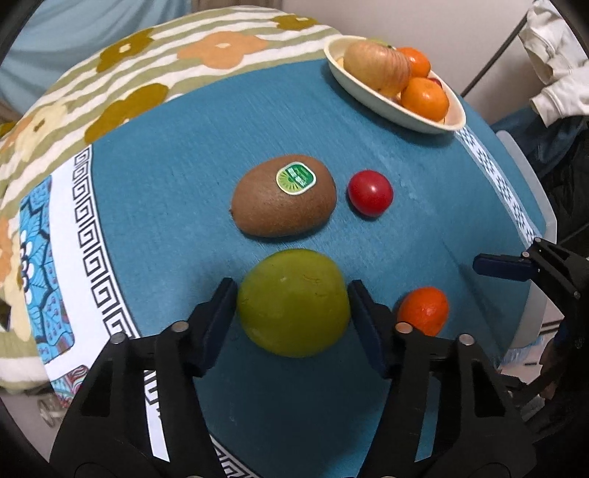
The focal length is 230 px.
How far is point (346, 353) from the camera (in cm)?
12.2
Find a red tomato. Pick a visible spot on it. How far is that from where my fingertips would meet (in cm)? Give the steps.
Where the fingertips would meet: pixel (292, 284), depth ~ 13.1 cm
Red tomato: pixel (369, 188), depth ~ 14.1 cm
Ahead = object depth - fingertip depth = 14.1 - 13.1 = 1.0 cm
Right of the fingertips ~ 5.0 cm
Down from the fingertips ~ -5.9 cm
Total distance = sqrt(ahead**2 + right**2 + down**2) = sqrt(1.0**2 + 5.0**2 + (-5.9)**2) = 7.8 cm
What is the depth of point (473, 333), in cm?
13.5
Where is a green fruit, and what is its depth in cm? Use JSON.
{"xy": [293, 306], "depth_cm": 8.7}
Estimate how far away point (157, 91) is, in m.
0.415
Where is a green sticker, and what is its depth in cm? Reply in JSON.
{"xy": [295, 178], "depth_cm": 11.9}
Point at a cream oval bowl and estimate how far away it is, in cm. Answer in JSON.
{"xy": [379, 103], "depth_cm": 17.9}
